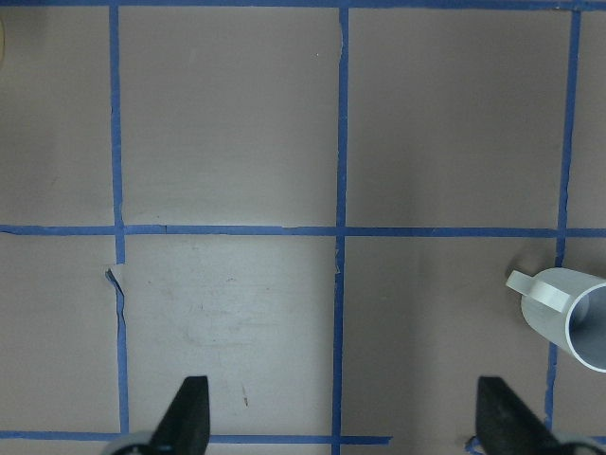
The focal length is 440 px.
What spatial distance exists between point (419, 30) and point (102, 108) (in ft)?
1.132

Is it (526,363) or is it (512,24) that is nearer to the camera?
(512,24)

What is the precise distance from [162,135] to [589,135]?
45.7 centimetres

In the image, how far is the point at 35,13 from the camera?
45.8 centimetres

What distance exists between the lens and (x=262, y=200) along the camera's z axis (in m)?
0.477

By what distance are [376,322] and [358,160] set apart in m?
0.180

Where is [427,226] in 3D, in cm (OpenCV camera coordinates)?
(13.3, -0.4, 47.9)

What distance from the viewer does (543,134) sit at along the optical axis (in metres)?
0.468

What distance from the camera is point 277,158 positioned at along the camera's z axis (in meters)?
0.472

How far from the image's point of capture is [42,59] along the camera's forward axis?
0.463m

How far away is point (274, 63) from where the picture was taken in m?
0.463

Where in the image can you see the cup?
(568, 318)

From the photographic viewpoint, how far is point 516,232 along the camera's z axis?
0.478 m

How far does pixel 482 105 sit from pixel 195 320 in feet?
1.276

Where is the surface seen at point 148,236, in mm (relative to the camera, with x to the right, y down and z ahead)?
(-172, 8, 481)

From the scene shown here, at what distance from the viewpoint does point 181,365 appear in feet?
1.624
